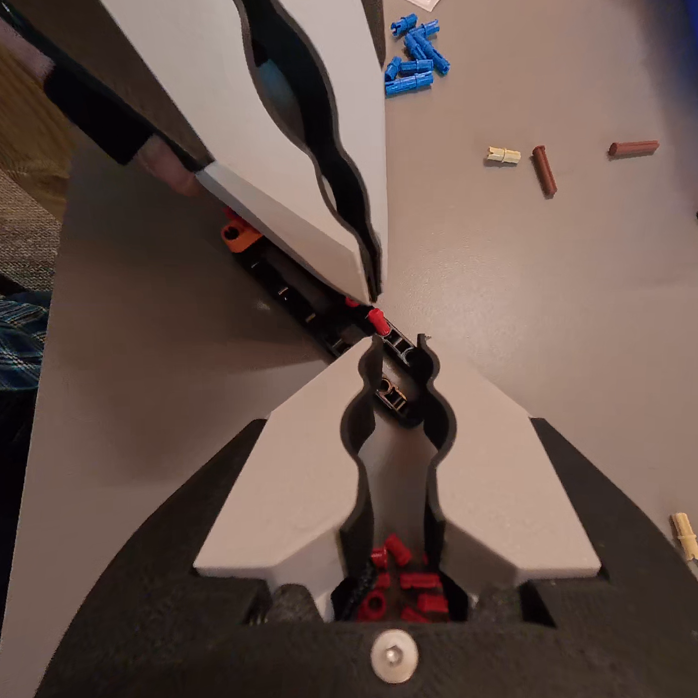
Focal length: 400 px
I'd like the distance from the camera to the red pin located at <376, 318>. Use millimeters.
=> 155 mm
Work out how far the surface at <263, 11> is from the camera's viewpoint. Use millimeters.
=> 107 mm
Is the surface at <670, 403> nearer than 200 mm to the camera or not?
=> Yes
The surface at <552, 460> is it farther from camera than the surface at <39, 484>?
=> No
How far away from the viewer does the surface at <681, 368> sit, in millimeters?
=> 150 mm
